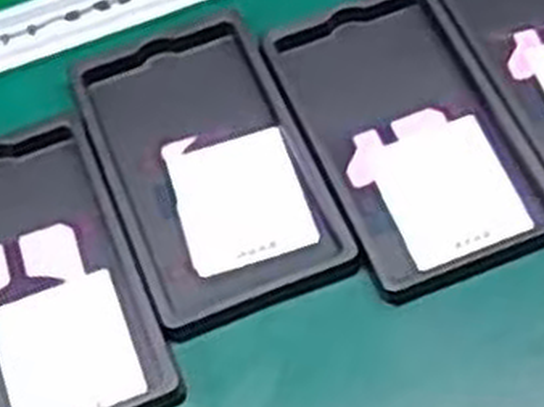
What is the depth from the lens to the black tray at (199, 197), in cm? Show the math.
Edge pixels: (155, 37), (261, 306)
Physical size parallel to the image plane: about 13.7 cm
Size in the image = sqrt((261 - 155)^2 + (306 - 37)^2) = 289 px
Focal length: about 1180 px
Distance from the camera = focal length * physical size / size in the image = 1180 * 13.7 / 289 = 55.9 cm
